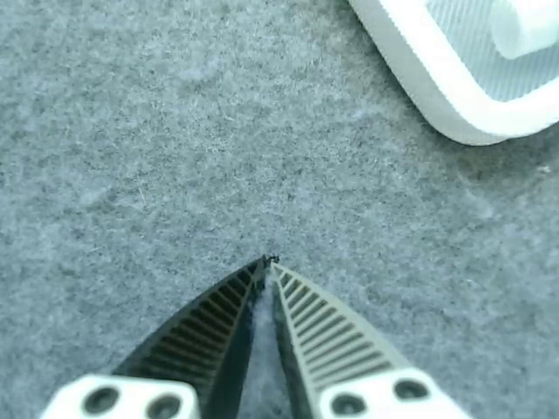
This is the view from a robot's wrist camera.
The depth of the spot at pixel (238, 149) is 14.2 centimeters.
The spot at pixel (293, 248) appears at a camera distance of 13.7 centimeters.
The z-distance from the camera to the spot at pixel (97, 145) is 14.6 centimeters.
